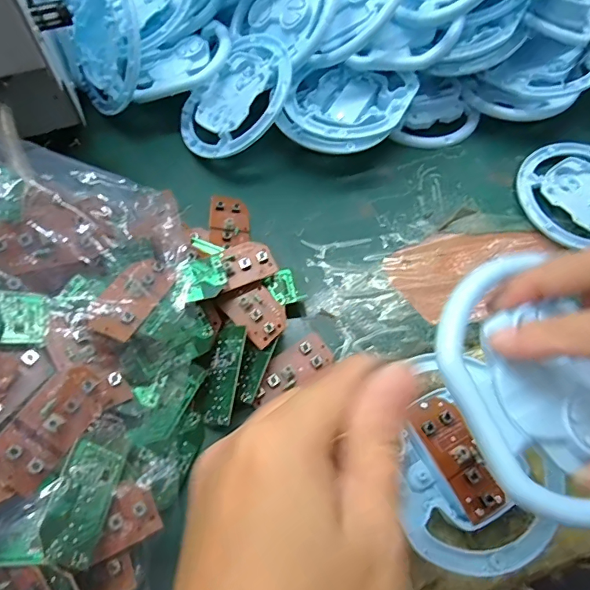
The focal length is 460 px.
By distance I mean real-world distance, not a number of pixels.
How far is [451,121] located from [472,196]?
0.079 metres

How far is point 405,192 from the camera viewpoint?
368 millimetres

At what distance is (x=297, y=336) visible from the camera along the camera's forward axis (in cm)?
30.9

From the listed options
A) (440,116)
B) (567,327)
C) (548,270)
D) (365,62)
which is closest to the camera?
(567,327)

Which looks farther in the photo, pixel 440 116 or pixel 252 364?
pixel 440 116

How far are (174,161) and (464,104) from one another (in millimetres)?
257

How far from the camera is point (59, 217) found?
0.251 m

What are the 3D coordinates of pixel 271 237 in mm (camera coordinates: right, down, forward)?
(-18, -43, 343)

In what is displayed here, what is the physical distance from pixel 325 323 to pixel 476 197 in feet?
0.550

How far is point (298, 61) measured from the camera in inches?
13.76

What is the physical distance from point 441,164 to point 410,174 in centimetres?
2.9

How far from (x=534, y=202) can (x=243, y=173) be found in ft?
0.760

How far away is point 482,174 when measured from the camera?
38.3 centimetres

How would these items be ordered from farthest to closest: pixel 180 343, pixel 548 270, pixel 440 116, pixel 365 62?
pixel 440 116 > pixel 365 62 > pixel 180 343 > pixel 548 270

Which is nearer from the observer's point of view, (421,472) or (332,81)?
(421,472)

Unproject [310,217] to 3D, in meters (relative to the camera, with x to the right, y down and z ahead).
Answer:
(0.012, -0.060, 0.354)

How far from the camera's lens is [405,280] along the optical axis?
1.092 feet

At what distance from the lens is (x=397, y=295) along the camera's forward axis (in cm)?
32.6

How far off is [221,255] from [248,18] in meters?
0.222

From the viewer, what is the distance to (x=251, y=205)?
0.356 meters

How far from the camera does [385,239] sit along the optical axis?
34.8 centimetres

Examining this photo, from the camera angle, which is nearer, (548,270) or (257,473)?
(257,473)

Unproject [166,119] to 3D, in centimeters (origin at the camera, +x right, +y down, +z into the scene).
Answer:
(-11.1, -15.0, 39.3)
